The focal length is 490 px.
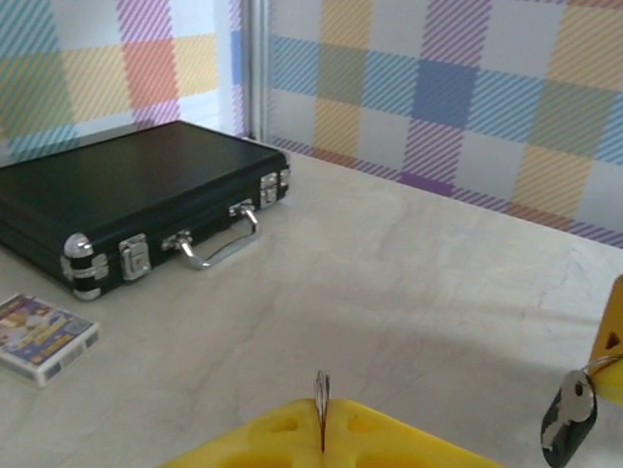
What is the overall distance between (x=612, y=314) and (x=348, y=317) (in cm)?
27.5

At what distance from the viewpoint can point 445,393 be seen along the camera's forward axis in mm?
360

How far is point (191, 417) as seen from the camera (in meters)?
0.329

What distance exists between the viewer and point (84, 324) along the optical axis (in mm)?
378

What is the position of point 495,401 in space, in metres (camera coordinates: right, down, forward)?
(0.137, 0.125, 0.355)

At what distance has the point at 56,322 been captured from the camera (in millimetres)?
378

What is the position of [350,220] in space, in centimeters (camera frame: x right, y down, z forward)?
(4.9, -1.6, 59.8)

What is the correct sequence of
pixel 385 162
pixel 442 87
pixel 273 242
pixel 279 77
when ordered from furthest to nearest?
pixel 279 77 → pixel 385 162 → pixel 442 87 → pixel 273 242

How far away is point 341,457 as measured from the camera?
6.9 centimetres

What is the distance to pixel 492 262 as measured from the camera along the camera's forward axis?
529 millimetres

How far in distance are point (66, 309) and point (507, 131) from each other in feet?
1.939

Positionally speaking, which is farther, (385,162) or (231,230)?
(385,162)

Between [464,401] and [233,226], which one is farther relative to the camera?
[233,226]

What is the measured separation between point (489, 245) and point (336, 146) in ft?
1.210

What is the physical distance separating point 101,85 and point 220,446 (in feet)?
2.181

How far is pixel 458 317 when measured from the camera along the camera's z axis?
44.1 centimetres

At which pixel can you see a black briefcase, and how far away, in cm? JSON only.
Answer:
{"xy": [116, 194], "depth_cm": 47.2}

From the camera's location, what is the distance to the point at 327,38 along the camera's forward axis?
781 millimetres
